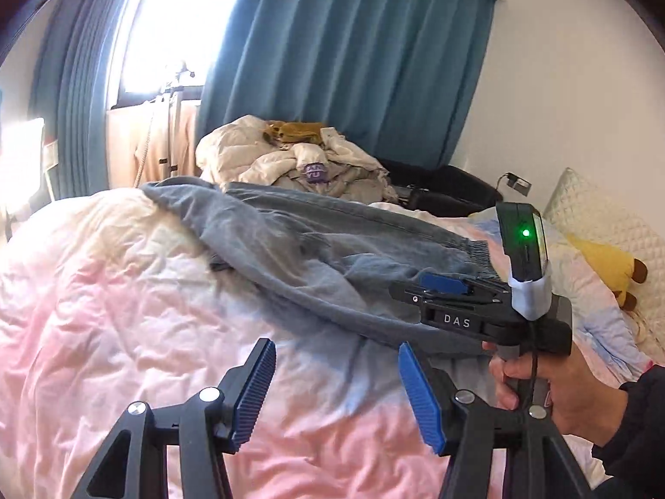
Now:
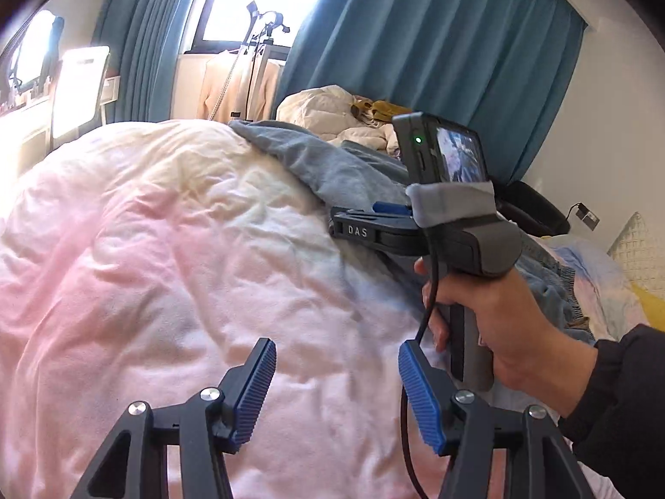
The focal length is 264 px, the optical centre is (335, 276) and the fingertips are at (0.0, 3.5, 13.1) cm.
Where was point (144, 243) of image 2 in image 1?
[86, 302]
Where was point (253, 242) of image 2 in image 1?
[153, 288]
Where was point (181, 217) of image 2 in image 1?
[107, 279]
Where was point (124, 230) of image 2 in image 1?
[73, 296]
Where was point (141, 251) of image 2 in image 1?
[85, 308]
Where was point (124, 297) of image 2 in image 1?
[77, 338]
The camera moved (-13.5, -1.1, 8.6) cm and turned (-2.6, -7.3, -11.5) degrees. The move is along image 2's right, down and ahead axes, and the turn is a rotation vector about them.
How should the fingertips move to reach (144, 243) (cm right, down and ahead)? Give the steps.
Match in image 1: (86, 302)
Lens distortion: too large to triangulate
Depth ≈ 19.7 cm
Right of the camera ≈ -17.6 cm
Down from the camera ≈ -3.1 cm
From the fingertips = (right, down, depth) - fingertips = (-17.6, -3.1, 19.7) - (0.0, 3.5, 13.1) = (-17.6, -6.6, 6.6) cm
Between the fingers? no
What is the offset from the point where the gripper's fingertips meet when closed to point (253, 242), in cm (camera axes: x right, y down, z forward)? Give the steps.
Match in image 1: (153, 288)
Lens distortion: too large to triangulate
Depth ≈ 26.4 cm
Right of the camera ≈ -8.5 cm
Down from the camera ≈ -3.6 cm
From the fingertips = (right, down, depth) - fingertips = (-8.5, -3.6, 26.4) - (0.0, 3.5, 13.1) = (-8.5, -7.1, 13.3) cm
Between the fingers? no
